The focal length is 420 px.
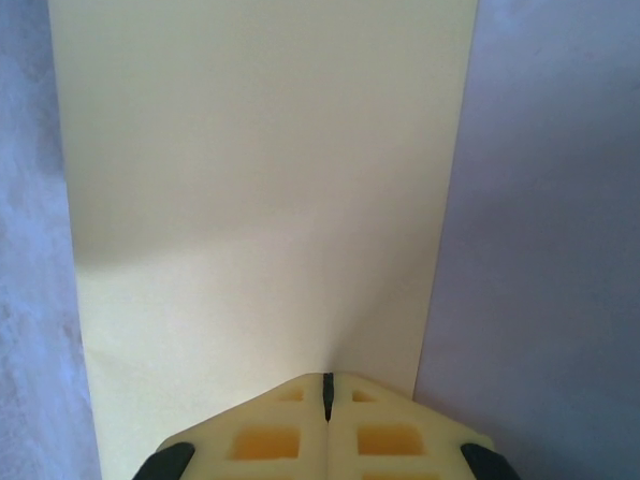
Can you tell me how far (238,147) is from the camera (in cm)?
10.1

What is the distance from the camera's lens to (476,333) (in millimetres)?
72

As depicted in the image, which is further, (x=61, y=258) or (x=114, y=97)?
(x=61, y=258)

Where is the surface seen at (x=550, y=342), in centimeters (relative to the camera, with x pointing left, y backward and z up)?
(-3.6, -6.5, -1.6)

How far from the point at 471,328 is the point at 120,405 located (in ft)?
0.518

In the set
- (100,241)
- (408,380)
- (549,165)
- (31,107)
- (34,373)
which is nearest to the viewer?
(549,165)

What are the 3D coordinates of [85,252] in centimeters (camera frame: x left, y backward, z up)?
(9.4, -17.0, -0.5)

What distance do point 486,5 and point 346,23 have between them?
0.083 feet

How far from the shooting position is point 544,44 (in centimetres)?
5.9

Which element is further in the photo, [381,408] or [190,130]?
[190,130]

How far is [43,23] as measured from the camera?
15.9 cm

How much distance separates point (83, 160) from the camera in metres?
0.158

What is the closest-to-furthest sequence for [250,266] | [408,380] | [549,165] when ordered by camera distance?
[549,165]
[408,380]
[250,266]

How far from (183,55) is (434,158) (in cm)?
7.5

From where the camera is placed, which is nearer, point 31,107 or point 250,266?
point 250,266

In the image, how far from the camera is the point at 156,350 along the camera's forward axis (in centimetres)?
14.5

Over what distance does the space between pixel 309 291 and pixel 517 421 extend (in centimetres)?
4.7

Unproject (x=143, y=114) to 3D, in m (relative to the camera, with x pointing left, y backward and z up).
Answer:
(0.053, -0.127, 0.038)

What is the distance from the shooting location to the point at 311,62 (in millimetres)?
83

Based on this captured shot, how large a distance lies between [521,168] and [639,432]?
0.042 m

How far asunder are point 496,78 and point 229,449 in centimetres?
7.0

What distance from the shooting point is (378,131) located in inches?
3.04

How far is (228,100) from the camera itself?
0.101m
